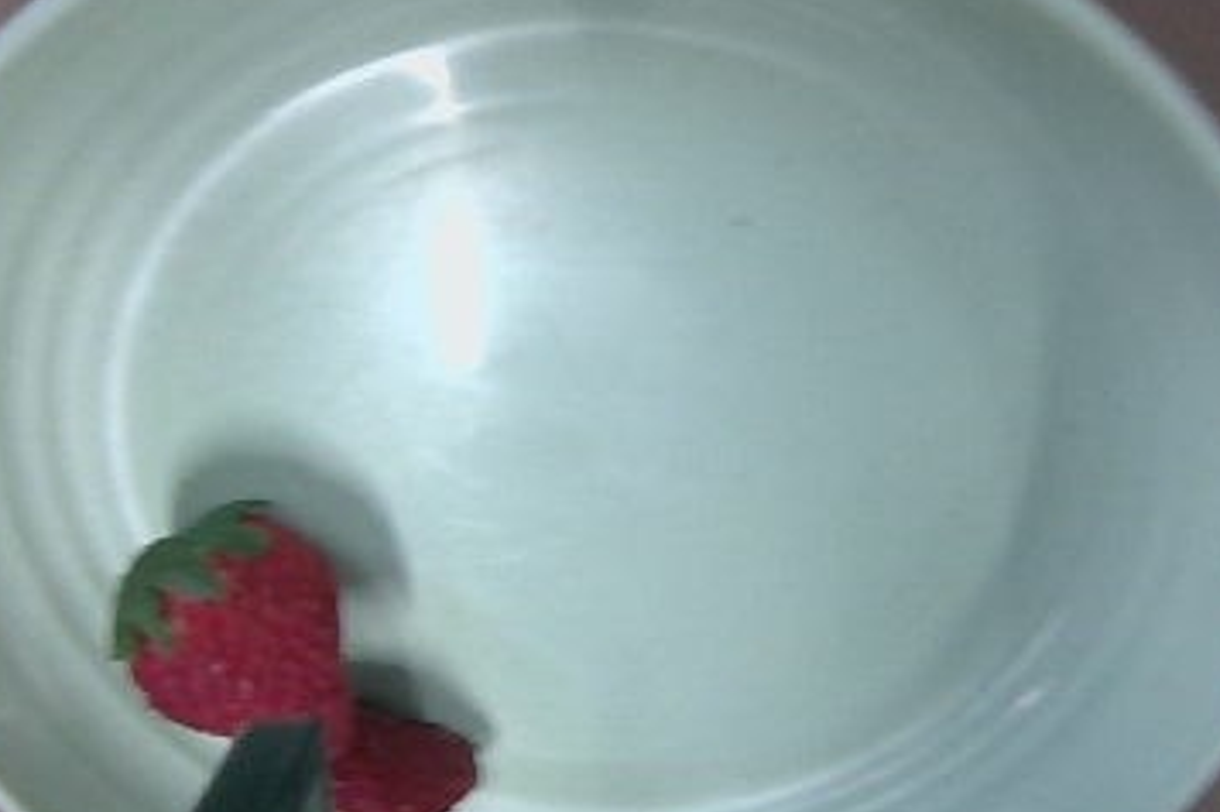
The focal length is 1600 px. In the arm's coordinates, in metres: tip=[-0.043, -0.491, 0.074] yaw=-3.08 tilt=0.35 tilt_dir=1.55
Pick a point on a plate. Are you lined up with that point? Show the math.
Plate: pixel (769, 347)
Spot straight below the gripper: (800, 367)
Offset right in the image ≈ -0.004 m
Offset up in the image ≈ 0.002 m
Image right, in the arm's axes = (cos(yaw), sin(yaw)) = (cos(-3.08), sin(-3.08)) = (-0.998, -0.062)
Image up, in the arm's axes = (-sin(yaw), cos(yaw)) = (0.062, -0.998)
Move = offset right × image right + offset up × image up = -0.004 × (-0.998, -0.062) + 0.002 × (0.062, -0.998) = (0.004, -0.002) m
Target = tip + move = (-0.043, -0.491) + (0.004, -0.002) = (-0.039, -0.493) m
Distance to move = √(0.004² + (-0.002)²) = 0.004 m
Lined up (within 0.02 m)? 0.004 < 0.02, so yes
